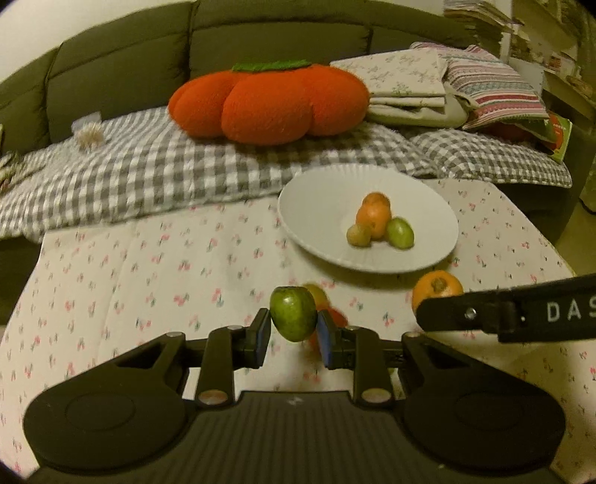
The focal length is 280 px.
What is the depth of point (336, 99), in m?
0.36
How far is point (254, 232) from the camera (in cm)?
33.2
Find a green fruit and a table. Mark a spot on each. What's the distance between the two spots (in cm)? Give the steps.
Green fruit: pixel (293, 314), depth ≈ 14.3 cm
Table: pixel (112, 283), depth ≈ 27.0 cm
Gap across the image ≈ 21.0 cm
Depth gap = 27.0 - 14.3 = 12.7 cm
Total distance = sqrt(gap across the image^2 + depth gap^2) = sqrt(21.0^2 + 12.7^2) = 24.5 cm
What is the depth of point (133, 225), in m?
0.35
